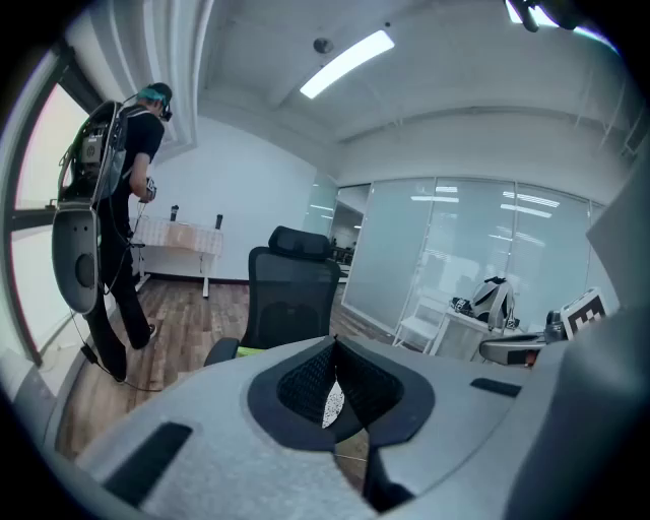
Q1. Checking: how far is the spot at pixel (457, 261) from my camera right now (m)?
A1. approx. 1.529 m

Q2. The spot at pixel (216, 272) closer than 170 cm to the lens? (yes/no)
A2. no

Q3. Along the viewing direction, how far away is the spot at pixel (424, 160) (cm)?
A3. approx. 184.8 cm

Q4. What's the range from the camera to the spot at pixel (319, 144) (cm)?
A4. approx. 267.8 cm

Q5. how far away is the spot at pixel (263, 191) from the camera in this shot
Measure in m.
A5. approx. 2.243 m

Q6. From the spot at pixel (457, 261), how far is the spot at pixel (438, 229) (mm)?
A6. approx. 483 mm

